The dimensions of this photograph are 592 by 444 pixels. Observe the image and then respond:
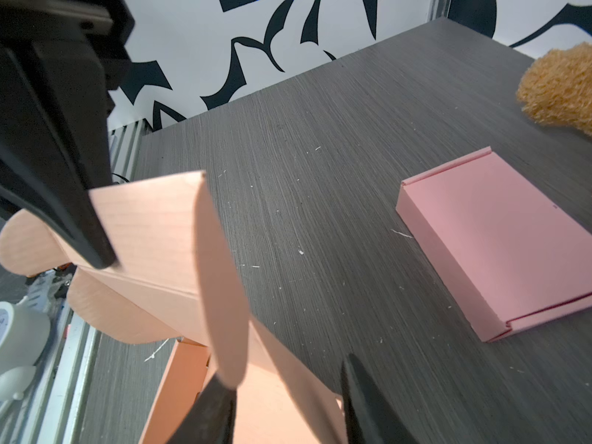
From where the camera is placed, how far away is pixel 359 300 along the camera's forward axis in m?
0.254

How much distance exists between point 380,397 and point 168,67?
665 millimetres

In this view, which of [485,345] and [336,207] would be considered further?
[336,207]

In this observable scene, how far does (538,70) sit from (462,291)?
24.7cm

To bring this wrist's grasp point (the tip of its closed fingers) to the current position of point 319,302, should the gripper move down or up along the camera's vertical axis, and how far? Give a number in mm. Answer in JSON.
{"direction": "down", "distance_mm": 28}

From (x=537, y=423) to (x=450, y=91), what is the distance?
0.409 m

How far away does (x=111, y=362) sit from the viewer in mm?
271

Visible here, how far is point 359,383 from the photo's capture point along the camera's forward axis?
7.6cm

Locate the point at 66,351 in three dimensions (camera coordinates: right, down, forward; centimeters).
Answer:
(-27.3, 14.4, 28.8)

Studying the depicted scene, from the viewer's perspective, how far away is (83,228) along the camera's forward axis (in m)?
0.097

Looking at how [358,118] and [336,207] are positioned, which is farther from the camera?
[358,118]

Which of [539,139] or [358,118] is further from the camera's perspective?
[358,118]

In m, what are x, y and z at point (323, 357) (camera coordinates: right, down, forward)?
(0.025, 0.119, 0.231)

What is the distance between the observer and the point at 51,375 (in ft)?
0.908

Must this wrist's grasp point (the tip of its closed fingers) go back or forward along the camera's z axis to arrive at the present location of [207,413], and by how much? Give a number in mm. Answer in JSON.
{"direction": "back", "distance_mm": 28}

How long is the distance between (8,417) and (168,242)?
0.370 meters

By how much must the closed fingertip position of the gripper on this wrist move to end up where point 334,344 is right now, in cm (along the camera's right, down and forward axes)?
(3.9, 5.8, 14.2)

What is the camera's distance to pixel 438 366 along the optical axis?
0.211 m

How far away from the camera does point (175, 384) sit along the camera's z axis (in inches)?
7.91

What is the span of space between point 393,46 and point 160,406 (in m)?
0.664

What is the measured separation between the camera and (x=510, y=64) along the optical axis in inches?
16.22

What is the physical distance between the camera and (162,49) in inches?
20.25

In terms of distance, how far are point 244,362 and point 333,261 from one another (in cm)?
21.5

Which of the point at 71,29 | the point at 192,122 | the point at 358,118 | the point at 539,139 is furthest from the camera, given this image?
the point at 192,122

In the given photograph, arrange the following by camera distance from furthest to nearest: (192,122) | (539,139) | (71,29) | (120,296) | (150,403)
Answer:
(192,122), (539,139), (150,403), (120,296), (71,29)

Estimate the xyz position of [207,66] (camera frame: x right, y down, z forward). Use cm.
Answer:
(-20.0, -32.8, 55.7)

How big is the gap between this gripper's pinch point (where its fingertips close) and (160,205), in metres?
0.070
